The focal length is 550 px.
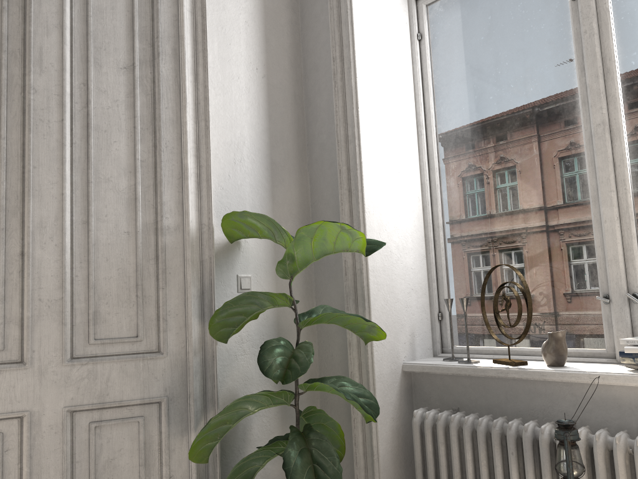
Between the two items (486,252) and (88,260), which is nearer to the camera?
(88,260)

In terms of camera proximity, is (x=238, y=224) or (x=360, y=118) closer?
(x=238, y=224)

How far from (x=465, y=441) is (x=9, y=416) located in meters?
1.74

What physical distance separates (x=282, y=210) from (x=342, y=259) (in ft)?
1.23

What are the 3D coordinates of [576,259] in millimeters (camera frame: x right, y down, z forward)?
(1097, 66, 2352)

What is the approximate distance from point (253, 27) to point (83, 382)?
5.85 feet

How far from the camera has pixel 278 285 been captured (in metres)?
2.62

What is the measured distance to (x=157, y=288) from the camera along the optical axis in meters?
2.26

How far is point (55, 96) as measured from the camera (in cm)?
219

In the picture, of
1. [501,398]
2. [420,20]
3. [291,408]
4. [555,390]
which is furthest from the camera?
[420,20]

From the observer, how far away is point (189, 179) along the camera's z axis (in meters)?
2.33

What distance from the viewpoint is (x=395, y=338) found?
2.60 metres

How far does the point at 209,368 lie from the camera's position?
2.27m

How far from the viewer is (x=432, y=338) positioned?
9.18 feet

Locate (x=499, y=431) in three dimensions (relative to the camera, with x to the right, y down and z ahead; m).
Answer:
(0.70, 0.73, 2.14)

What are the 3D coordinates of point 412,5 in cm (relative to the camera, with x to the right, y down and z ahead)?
(51, -129, 298)

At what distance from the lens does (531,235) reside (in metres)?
2.50

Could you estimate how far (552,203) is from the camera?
7.99 feet

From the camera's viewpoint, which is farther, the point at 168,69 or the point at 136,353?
the point at 168,69

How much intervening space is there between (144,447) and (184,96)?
56.8 inches

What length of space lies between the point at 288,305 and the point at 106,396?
0.78 m

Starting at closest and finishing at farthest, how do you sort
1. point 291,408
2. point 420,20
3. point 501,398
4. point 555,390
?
1. point 555,390
2. point 501,398
3. point 291,408
4. point 420,20

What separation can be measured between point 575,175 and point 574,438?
1.18 m
